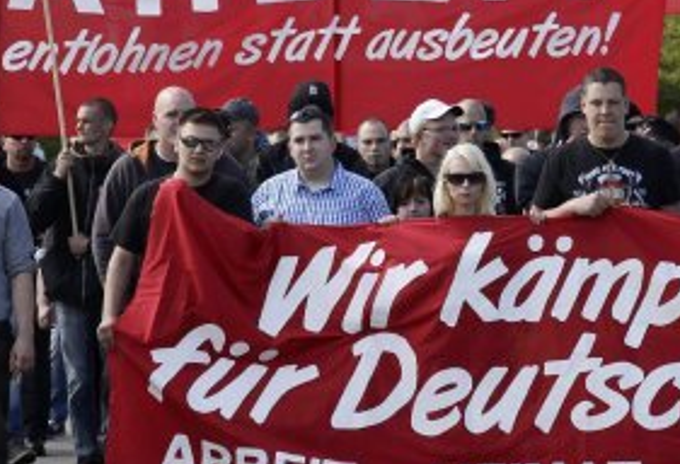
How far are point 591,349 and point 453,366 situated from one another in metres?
0.56

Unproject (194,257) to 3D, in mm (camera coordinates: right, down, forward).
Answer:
(-573, 100, 12899)

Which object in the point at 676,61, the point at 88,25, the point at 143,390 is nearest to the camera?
the point at 143,390

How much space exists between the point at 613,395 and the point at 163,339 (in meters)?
1.79

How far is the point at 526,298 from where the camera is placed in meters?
13.0

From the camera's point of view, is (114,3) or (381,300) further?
(114,3)

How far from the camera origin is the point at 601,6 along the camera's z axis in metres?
17.8

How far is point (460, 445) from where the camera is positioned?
42.0 feet

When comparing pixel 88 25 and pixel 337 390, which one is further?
pixel 88 25

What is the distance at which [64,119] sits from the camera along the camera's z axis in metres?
16.4

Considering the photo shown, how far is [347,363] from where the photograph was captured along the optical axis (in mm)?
12883

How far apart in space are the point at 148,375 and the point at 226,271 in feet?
1.71

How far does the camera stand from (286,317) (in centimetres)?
1294

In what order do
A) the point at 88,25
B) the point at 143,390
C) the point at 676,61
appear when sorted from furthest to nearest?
the point at 676,61 > the point at 88,25 > the point at 143,390

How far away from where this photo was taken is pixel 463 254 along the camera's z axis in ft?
42.6

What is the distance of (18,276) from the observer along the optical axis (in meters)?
12.8

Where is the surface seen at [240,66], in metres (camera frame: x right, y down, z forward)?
(-0.53, -0.89, 17.47)

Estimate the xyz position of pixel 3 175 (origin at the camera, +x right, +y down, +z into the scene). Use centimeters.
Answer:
(-202, -34, 1969)

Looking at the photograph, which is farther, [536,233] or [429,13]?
[429,13]

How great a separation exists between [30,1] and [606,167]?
4844 millimetres

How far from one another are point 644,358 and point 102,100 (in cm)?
455

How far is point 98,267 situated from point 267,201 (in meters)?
1.63

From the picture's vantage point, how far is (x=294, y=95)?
16.7 metres
